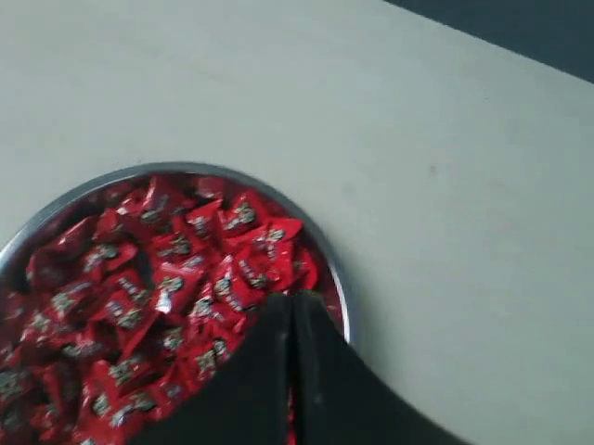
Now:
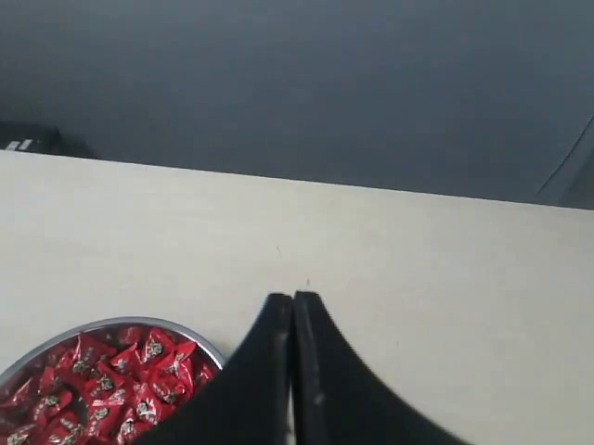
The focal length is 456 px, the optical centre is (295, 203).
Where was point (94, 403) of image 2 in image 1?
[162, 266]
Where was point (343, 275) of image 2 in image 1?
[475, 170]
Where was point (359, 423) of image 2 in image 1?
on the gripper
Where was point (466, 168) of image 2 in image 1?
out of view
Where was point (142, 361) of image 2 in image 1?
[226, 226]
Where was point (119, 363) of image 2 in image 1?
[197, 222]
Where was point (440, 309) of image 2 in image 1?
[585, 242]
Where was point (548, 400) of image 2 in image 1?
out of view
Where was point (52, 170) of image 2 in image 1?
out of view
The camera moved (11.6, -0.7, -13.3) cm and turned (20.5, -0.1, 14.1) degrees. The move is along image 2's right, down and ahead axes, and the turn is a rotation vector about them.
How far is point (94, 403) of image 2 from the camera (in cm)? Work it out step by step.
In image 1: (162, 266)
Lens distortion: small
Without the rotation = (162, 266) rotated by (-20.5, 0.1, -14.1) degrees = (188, 485)
Shift in x = 188 - 94 = 94 px
Pixels from centre = 188 - 295 = -107 px
Depth = (focal length × move right - pixels from centre × move ahead) / shift = (456 × 11.6 - (-107) × (-13.3)) / 94 = (5289.6 - 1423.1) / 94 = 3866.5 / 94 = 41.1 cm
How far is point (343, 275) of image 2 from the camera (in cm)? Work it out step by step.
In image 1: (475, 170)
Lens distortion: small
Without the rotation = (475, 170) rotated by (-20.5, 0.1, -14.1) degrees = (486, 290)
Shift in x = 486 - 343 = 143 px
Pixels from centre = 486 - 295 = 191 px
Depth = (focal length × move right - pixels from centre × move ahead) / shift = (456 × 11.6 - 191 × (-13.3)) / 143 = (5289.6 - (-2540.3)) / 143 = 7829.9 / 143 = 54.8 cm
